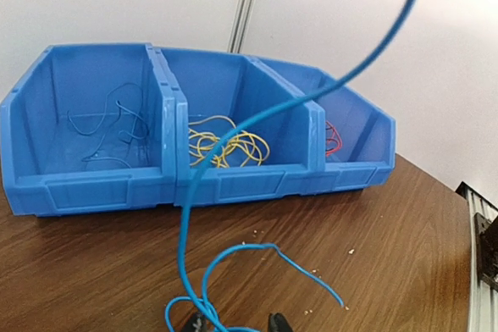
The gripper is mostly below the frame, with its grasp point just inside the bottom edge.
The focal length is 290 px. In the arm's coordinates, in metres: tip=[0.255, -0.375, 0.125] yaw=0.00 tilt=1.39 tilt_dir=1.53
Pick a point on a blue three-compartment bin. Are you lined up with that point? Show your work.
Blue three-compartment bin: pixel (96, 118)
Where the gripper would land if lowered straight down: below the picture
Gap right in the picture: about -0.193 m
Gap up in the picture: about 0.316 m
Picture right, in the arm's axes = (cos(yaw), sin(yaw)) = (cos(0.00), sin(0.00)) = (1.000, 0.000)
Picture up, in the arm's axes = (-sin(yaw), cos(yaw)) = (0.000, 1.000)
Move = gap right * picture right + gap up * picture up = -0.193 * (1.000, 0.000) + 0.316 * (0.000, 1.000) = (-0.193, 0.316) m
Target = tip + move = (0.255, -0.375) + (-0.193, 0.316) = (0.062, -0.059) m
Distance to move = sqrt((-0.193)^2 + 0.316^2) = 0.370 m
Lined up (within 0.02 m)? 0.370 >= 0.02, so no
